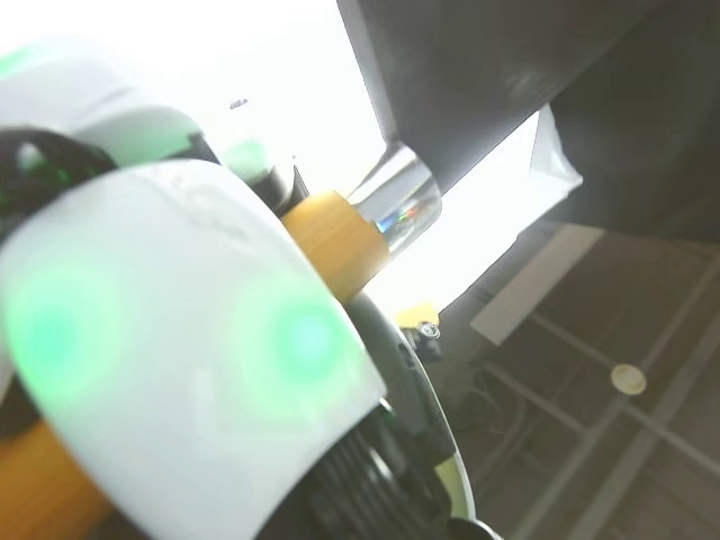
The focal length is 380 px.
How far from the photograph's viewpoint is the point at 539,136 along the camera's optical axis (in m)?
0.586

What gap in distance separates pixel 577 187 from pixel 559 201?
0.156 ft

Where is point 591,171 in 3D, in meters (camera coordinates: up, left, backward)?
(0.247, -0.408, -0.688)

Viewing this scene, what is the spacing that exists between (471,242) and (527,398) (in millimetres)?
1849

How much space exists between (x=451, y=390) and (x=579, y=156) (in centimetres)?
183.1

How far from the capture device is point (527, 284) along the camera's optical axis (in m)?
2.179

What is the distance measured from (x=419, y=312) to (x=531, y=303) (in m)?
2.047

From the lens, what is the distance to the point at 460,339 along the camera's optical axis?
2.270 m

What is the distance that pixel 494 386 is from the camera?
2288 millimetres

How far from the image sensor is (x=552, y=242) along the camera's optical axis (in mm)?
2194

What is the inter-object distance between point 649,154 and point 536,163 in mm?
243

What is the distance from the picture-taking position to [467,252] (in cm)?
64.8

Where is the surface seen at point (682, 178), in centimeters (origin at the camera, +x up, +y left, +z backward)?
(24.9, -61.7, -72.4)

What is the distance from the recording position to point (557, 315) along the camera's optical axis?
2.333 meters

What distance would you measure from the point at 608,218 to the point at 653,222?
12.6cm

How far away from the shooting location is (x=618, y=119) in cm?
59.1

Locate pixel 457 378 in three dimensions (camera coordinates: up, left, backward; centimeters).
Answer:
(-46.6, -50.5, -229.2)

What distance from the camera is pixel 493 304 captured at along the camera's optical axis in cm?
216.4
